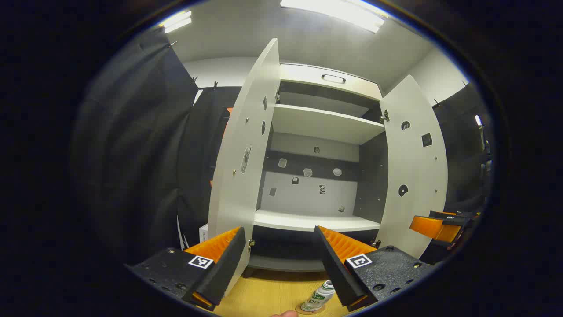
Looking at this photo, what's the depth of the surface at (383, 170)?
~47.7 cm

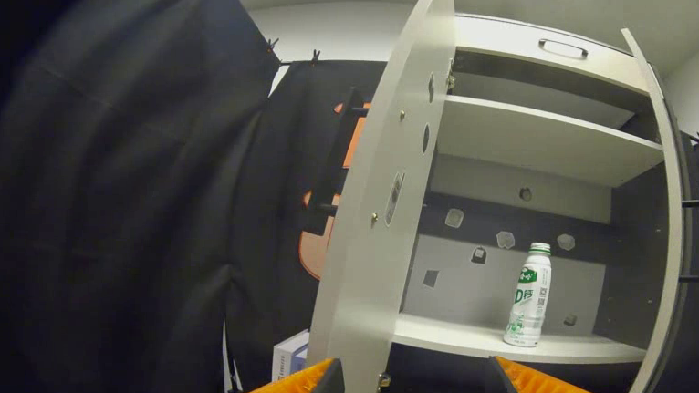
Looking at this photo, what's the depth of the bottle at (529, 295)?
~38.1 cm

